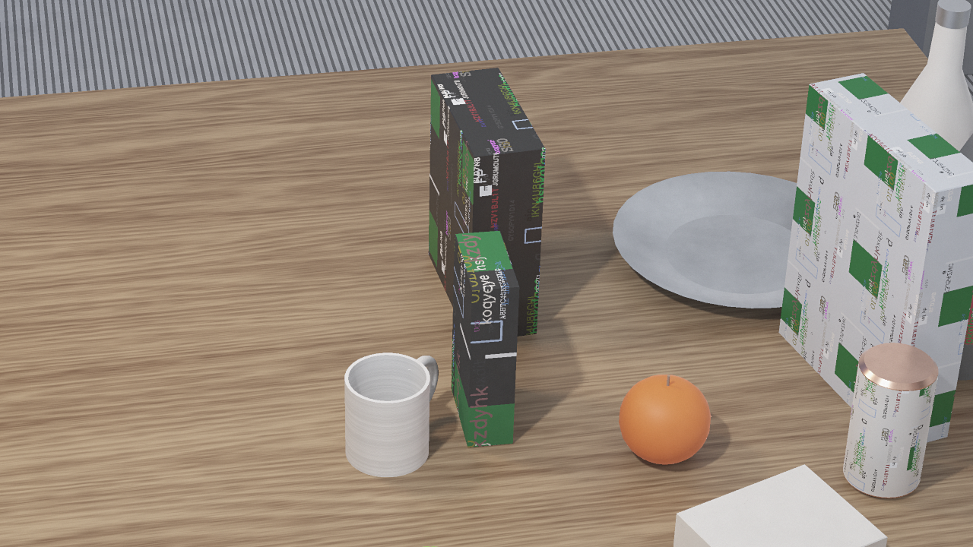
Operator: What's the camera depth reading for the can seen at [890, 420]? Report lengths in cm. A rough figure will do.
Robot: 183 cm.
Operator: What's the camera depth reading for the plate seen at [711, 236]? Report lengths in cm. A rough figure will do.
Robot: 221 cm.
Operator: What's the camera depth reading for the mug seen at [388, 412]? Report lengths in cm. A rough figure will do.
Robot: 185 cm.
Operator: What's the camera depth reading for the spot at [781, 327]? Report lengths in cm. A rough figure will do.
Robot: 207 cm.
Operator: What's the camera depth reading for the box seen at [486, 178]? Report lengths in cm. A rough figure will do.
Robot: 196 cm.
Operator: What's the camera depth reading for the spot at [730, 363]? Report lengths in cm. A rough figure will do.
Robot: 204 cm.
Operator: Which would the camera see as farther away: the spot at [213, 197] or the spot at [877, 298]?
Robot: The spot at [213, 197].
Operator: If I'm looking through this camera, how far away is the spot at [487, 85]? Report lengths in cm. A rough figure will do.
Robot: 205 cm.
